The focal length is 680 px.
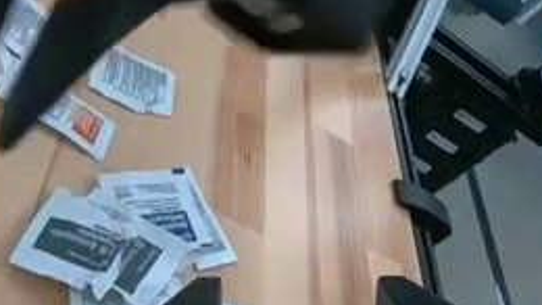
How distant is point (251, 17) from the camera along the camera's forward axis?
24.0cm

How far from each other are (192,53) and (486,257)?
85.17 inches

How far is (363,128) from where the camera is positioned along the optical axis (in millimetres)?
572

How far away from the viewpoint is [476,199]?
8.560ft

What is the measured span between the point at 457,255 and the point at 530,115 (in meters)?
1.569

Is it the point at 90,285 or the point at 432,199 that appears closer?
the point at 90,285

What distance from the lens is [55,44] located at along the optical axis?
18.2 centimetres

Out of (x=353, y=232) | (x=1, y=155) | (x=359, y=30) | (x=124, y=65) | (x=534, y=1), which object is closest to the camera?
(x=359, y=30)

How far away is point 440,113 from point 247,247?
464 millimetres

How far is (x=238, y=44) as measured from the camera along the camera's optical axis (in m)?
0.522

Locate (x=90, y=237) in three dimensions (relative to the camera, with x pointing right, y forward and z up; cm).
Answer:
(-8.2, 30.1, -3.8)

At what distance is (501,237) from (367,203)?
7.253ft

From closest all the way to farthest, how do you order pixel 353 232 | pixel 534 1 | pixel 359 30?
pixel 359 30, pixel 353 232, pixel 534 1

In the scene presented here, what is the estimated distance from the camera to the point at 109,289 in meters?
0.292

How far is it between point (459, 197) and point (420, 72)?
6.197ft

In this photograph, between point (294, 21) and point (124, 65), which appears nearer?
point (294, 21)

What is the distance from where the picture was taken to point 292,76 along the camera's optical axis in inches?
21.48

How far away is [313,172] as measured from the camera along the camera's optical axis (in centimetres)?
47.8

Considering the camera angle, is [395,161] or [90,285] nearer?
[90,285]

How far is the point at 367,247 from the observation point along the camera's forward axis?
0.464 m

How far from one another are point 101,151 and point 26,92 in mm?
180

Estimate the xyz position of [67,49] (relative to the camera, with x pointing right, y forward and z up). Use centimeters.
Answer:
(-5.4, 17.9, 2.7)

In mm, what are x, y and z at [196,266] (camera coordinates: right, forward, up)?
(-39, 350, -60)
